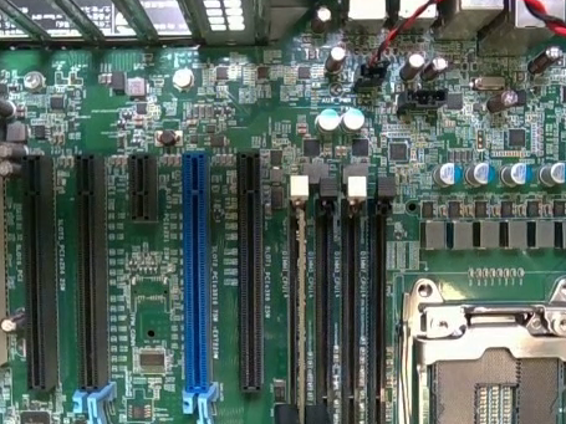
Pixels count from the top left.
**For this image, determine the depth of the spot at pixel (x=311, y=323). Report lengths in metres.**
0.191 metres

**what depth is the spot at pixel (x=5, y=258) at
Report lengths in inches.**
7.4 inches

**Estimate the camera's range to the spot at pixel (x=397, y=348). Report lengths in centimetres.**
19.1 centimetres

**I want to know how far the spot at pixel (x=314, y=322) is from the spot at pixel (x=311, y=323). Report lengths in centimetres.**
0.1 centimetres

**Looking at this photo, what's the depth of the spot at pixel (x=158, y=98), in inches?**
7.6 inches

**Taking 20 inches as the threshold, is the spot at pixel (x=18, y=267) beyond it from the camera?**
No

